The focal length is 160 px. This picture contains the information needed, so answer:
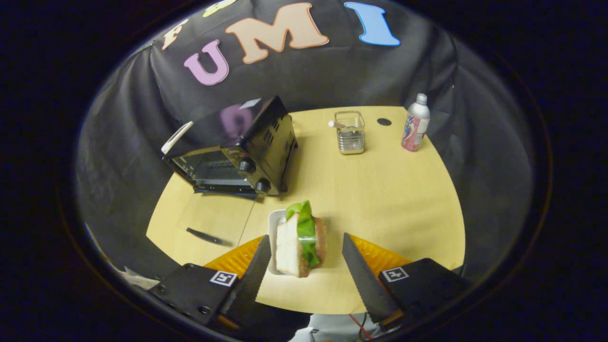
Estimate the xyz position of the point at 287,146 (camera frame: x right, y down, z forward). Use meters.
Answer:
(-0.055, -0.097, 0.411)

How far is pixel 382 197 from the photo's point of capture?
0.330 meters

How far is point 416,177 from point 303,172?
30.9cm

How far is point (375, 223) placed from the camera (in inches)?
11.63

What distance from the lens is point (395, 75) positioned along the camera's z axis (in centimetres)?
40.6

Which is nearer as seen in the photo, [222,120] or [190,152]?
[190,152]

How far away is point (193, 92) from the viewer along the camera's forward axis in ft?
1.843

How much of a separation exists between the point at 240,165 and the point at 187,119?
915mm

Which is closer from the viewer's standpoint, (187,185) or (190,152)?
(190,152)

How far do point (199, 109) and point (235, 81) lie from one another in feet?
1.138

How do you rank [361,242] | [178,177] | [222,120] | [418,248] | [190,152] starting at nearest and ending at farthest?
[361,242] < [418,248] < [190,152] < [222,120] < [178,177]

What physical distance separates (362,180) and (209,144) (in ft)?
1.175

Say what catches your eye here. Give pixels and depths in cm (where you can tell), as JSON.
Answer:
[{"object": "sandwich", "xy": [300, 242]}, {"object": "open toaster oven", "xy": [232, 149], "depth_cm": 24.0}]

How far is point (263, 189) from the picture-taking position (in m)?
0.322

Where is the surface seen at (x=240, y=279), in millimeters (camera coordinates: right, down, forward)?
(-41, 70, 67)

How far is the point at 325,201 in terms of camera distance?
0.351 meters

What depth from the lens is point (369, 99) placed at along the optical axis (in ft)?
1.806

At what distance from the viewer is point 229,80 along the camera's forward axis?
523 mm
